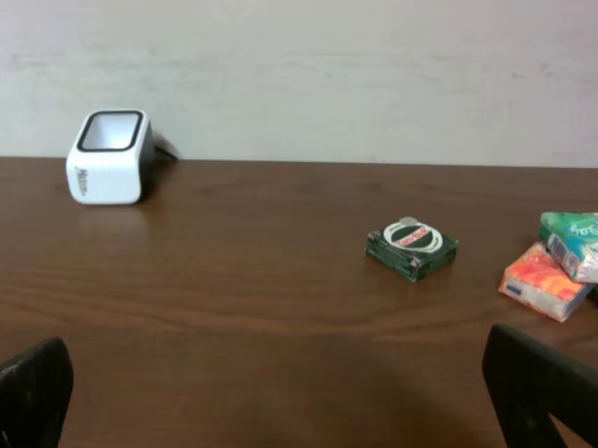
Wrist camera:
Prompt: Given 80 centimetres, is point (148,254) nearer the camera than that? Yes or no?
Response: Yes

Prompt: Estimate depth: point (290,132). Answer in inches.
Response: Looks like 23.6 inches.

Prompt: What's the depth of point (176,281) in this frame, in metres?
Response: Estimated at 0.372 metres.

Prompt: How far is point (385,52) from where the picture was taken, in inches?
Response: It's about 21.4 inches away.

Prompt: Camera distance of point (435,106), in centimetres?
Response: About 58.1 centimetres from the camera.

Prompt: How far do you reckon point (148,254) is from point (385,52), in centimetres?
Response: It comes to 39.9 centimetres.

